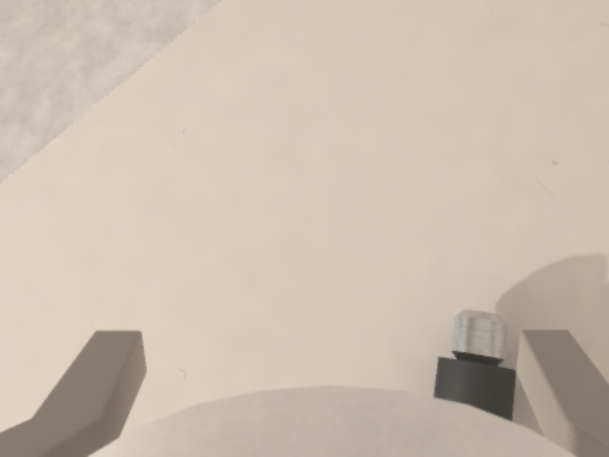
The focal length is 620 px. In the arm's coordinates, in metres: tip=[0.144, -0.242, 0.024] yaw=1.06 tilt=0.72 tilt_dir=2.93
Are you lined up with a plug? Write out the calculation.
Plug: at (478, 365)
Where the gripper would land, going straight down: (392, 362)
Offset right in the picture ~ 0.026 m
Offset up in the picture ~ -0.001 m
Picture right, in the arm's axes = (cos(yaw), sin(yaw)) = (cos(1.06), sin(1.06)) = (0.489, 0.872)
Picture up, in the arm's axes = (-sin(yaw), cos(yaw)) = (-0.872, 0.489)
Move = offset right * picture right + offset up * picture up = 0.026 * (0.489, 0.872) + (-0.001) * (-0.872, 0.489) = (0.014, 0.022) m
New position = tip + move = (0.144, -0.242) + (0.014, 0.022) = (0.158, -0.220) m
Distance to move = sqrt(0.014**2 + 0.022**2) = 0.026 m
Lined up (within 0.02 m)? 0.026 >= 0.02, so no
